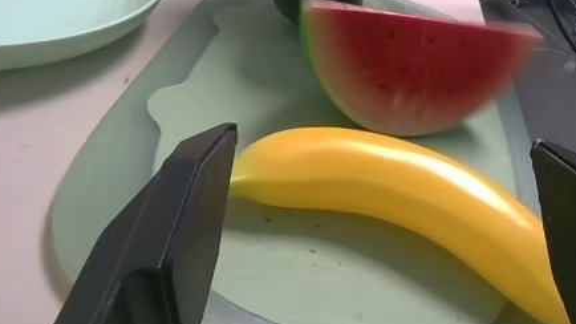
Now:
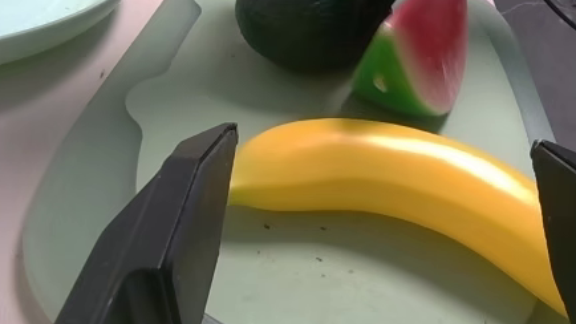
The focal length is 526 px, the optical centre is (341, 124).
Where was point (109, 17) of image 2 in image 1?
[136, 31]
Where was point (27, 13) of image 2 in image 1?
[63, 23]
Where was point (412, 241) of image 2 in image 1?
[397, 241]
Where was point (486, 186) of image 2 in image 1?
[466, 194]
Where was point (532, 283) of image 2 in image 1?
[506, 285]
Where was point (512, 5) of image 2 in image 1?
hidden
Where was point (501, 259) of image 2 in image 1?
[476, 260]
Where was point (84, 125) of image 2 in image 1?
[109, 122]
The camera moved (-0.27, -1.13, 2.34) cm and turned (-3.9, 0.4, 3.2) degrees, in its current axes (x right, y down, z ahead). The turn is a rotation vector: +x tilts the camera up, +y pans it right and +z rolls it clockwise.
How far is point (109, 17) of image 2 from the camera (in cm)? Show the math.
Same point in image 1: (136, 31)
Lens distortion: small
Corrected for the turn = (136, 31) rotated by (3.9, -0.4, -3.2) degrees = (123, 5)
Parallax in x = 123 - 109 = 14 px
Pixels from centre = 123 - 341 = -218 px
Depth = (focal length * move right - pixels from centre * move ahead) / parallax = (526 * (-0.27) - (-218) * 2.34) / 14 = (-142.02 - (-510.12)) / 14 = 368.1 / 14 = 26.3 cm
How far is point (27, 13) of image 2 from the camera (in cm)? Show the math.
Same point in image 1: (63, 23)
Lens distortion: small
Corrected for the turn = (63, 23) rotated by (3.9, -0.4, -3.2) degrees = (48, 1)
Parallax in x = 48 - 27 = 21 px
Pixels from centre = 48 - 341 = -293 px
Depth = (focal length * move right - pixels from centre * move ahead) / parallax = (526 * (-0.27) - (-293) * 2.34) / 21 = (-142.02 - (-685.62)) / 21 = 543.6 / 21 = 25.9 cm
